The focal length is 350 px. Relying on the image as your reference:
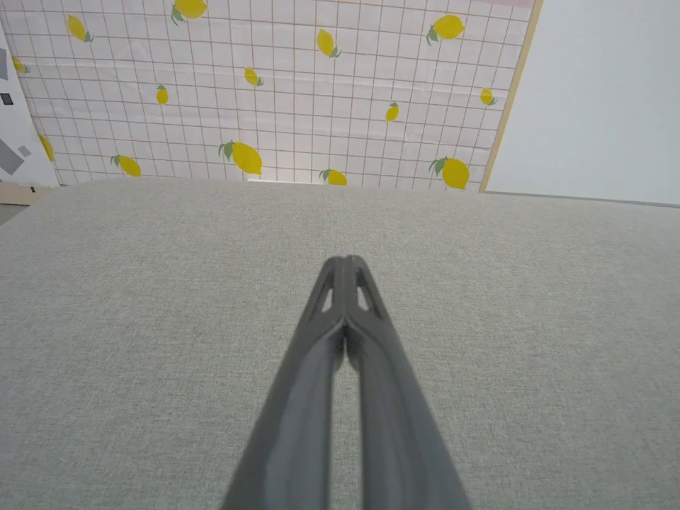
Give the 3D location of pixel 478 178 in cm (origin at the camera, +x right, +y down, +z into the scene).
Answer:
(40.3, -22.3, 101.2)

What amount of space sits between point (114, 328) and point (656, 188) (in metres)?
1.639

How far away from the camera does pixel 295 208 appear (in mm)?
415

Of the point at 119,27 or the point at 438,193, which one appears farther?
the point at 119,27

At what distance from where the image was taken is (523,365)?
0.245m

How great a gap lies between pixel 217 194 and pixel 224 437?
0.320m

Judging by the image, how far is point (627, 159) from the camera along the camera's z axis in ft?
3.774

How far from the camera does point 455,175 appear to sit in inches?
39.67

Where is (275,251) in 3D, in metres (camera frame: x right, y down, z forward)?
(-0.063, -0.003, 0.338)

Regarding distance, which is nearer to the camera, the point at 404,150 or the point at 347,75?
the point at 347,75

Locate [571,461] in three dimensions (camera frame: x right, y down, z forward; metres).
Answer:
(0.132, 0.118, 0.198)

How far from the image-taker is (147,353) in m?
0.237

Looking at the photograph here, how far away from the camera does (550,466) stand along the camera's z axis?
0.195 meters

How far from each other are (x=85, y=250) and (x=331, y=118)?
0.725m

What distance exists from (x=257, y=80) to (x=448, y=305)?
80.8cm

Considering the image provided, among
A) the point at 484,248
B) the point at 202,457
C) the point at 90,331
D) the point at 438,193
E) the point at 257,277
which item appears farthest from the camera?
the point at 438,193

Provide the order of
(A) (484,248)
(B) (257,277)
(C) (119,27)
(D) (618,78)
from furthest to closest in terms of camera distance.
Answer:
(D) (618,78) → (C) (119,27) → (A) (484,248) → (B) (257,277)

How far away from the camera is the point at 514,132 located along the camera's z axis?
1.095m

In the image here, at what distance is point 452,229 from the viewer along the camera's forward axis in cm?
39.0

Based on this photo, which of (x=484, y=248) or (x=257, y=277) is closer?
(x=257, y=277)

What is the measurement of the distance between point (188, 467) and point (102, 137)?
41.80 inches

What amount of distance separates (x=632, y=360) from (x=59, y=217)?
568 millimetres

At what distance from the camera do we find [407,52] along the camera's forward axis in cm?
82.3
